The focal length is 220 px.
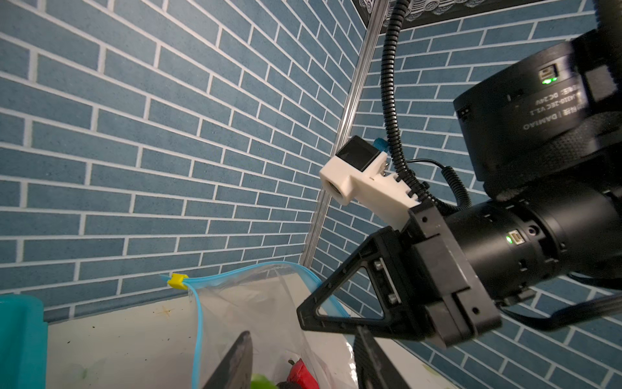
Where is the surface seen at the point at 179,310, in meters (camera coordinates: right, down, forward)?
(-0.263, 0.195, 0.467)

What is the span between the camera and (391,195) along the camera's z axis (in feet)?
0.52

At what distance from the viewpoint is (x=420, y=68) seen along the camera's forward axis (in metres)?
0.66

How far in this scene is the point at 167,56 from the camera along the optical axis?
14.93 inches

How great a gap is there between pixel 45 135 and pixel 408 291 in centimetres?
49.2

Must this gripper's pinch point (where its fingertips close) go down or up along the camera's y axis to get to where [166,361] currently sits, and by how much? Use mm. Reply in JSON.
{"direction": "down", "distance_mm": 176}

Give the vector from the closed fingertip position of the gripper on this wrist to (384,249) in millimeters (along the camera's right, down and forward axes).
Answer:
(55, -27, 52)

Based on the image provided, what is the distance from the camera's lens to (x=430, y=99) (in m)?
0.64

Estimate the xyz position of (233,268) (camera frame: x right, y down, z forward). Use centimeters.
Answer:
(-20.5, 15.3, 64.0)

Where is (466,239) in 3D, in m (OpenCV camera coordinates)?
(0.101, 0.016, 0.133)

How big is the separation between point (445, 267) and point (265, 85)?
551mm

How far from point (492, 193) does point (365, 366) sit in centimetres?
13.9

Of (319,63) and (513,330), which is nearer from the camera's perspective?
(513,330)

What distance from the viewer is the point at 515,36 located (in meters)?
0.52

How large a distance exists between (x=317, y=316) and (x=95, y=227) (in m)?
0.44

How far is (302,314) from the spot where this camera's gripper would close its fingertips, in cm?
7.0

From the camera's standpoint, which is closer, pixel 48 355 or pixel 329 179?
pixel 329 179

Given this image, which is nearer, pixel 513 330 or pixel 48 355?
pixel 48 355

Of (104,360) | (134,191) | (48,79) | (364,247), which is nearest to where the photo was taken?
(364,247)

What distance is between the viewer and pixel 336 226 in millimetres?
818

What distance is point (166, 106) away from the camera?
1.317 ft

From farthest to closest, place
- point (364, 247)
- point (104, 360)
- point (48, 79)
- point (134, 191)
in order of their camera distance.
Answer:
point (134, 191) → point (104, 360) → point (48, 79) → point (364, 247)

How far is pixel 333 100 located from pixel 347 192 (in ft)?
2.12

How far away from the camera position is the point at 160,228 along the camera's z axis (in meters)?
0.46

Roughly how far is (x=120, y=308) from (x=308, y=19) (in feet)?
2.51

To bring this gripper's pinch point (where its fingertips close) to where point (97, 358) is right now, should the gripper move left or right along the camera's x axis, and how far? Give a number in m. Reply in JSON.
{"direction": "left", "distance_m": 0.310}

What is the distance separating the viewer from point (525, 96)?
11.9 centimetres
